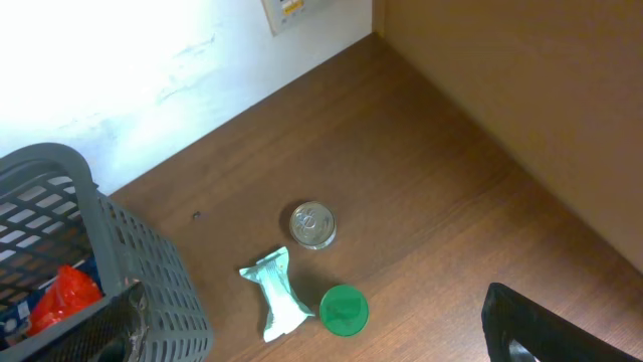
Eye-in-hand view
(1) If this image loads line by line from the bottom up, which of the can @ (313, 225) or the green-lidded jar @ (345, 305) appears on screen first?
Options: the can | the green-lidded jar
Solution: the green-lidded jar
(2) If each object's y is its pixel distance from the top edge of the image, which is nearer zero, the can @ (313, 225) or the green-lidded jar @ (345, 305)?
Options: the can | the green-lidded jar
Solution: the can
